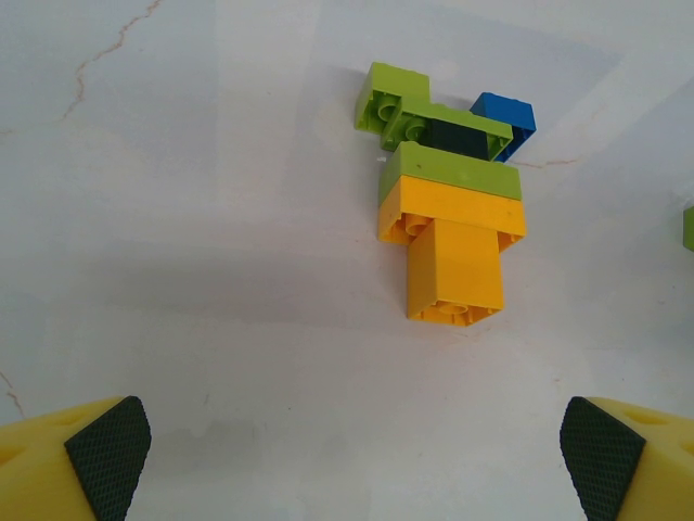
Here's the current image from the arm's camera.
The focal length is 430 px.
(1) If the gripper moved left, as seen from its wrist camera, would that carry it toward the partly built lego carrot at (453,244)?
Solution: no
(2) If you had to point to where the blue brick at (505,113) isn't, would you point left or right of centre?
Solution: left
(3) Viewed in portrait after a clockwise quarter-turn, does the partly built lego carrot at (453,244) lie toward the top or bottom?
Solution: bottom
(4) When listing objects in order starting from the image's right edge, does the blue brick at (505,113) come before or after the gripper?
Solution: before
